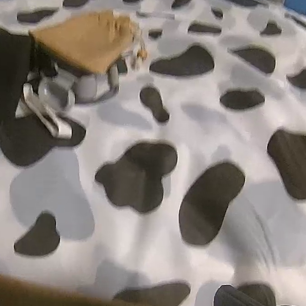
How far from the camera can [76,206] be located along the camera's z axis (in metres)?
0.269

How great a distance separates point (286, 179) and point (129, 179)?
14.2cm

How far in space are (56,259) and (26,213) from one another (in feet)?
0.150

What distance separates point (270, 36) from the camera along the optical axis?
48.2cm

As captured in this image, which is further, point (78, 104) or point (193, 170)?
point (78, 104)

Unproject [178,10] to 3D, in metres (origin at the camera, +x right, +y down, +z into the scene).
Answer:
(0.048, -0.240, 0.542)

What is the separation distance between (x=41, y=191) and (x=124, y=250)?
8.5cm

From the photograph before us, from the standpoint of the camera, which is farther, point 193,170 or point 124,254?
point 193,170

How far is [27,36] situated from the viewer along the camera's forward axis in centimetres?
33.8

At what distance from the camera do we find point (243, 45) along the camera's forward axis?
18.53 inches

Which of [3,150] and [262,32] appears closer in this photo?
[3,150]

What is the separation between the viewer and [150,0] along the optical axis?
566 mm

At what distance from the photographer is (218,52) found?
433 mm

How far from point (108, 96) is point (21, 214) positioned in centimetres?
16.2

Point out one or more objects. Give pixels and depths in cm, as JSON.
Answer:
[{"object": "open cardboard box", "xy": [63, 301], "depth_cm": 20.5}]

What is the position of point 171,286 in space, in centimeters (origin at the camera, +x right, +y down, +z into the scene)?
(1.6, 10.3, 25.3)

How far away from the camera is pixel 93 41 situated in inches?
14.77

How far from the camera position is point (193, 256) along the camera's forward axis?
0.858ft
